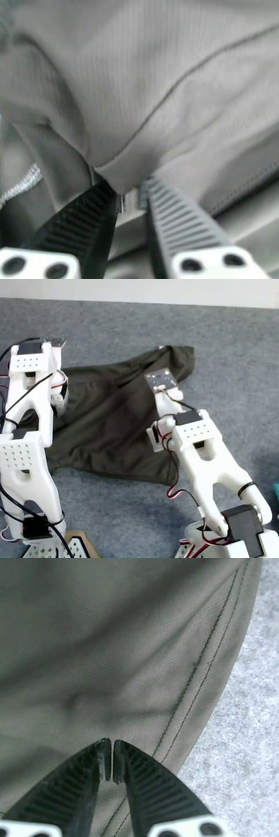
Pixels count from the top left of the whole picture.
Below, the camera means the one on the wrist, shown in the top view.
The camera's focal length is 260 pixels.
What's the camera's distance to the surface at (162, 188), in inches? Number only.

4.4

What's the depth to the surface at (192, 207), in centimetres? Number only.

9.8

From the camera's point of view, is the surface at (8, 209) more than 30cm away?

no

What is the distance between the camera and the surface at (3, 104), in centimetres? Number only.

9.6

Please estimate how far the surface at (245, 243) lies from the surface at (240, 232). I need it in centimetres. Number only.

1.9

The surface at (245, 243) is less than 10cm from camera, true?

no

